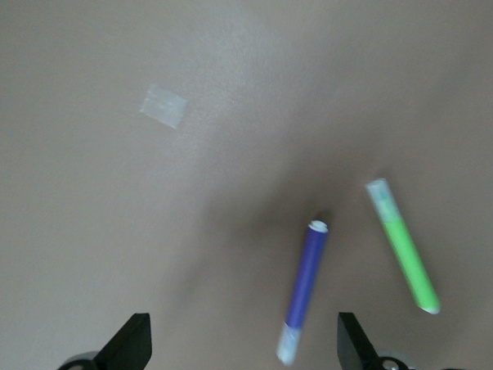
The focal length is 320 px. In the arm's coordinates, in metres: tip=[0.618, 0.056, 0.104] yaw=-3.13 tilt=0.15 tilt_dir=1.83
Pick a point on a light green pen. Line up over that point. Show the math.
Light green pen: pixel (378, 190)
Going straight down, the gripper lands at: (246, 244)
Error right in the picture ~ 0.111 m
Error up in the picture ~ 0.044 m
Picture right, in the arm's axes = (cos(yaw), sin(yaw)) = (cos(-3.13), sin(-3.13)) = (-1.000, -0.012)
Picture up, in the arm's axes = (-sin(yaw), cos(yaw)) = (0.012, -1.000)
Move = error right * picture right + error up * picture up = 0.111 * (-1.000, -0.012) + 0.044 * (0.012, -1.000) = (-0.110, -0.045) m
Goal = tip + move = (0.618, 0.056) + (-0.110, -0.045) = (0.508, 0.011) m
Length of the move = sqrt((-0.110)**2 + (-0.045)**2) = 0.119 m
Lined up to begin with (within 0.02 m)? 0.119 >= 0.02, so no
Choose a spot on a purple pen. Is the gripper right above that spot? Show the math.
Purple pen: pixel (316, 231)
Going straight down, the gripper lands at: (246, 244)
Error right in the picture ~ 0.057 m
Error up in the picture ~ 0.013 m
Picture right, in the arm's axes = (cos(yaw), sin(yaw)) = (cos(-3.13), sin(-3.13)) = (-1.000, -0.012)
Picture up, in the arm's axes = (-sin(yaw), cos(yaw)) = (0.012, -1.000)
Move = error right * picture right + error up * picture up = 0.057 * (-1.000, -0.012) + 0.013 * (0.012, -1.000) = (-0.057, -0.014) m
Goal = tip + move = (0.618, 0.056) + (-0.057, -0.014) = (0.561, 0.042) m
Length of the move = sqrt((-0.057)**2 + (-0.014)**2) = 0.059 m
Lined up (within 0.02 m)? 0.059 >= 0.02, so no
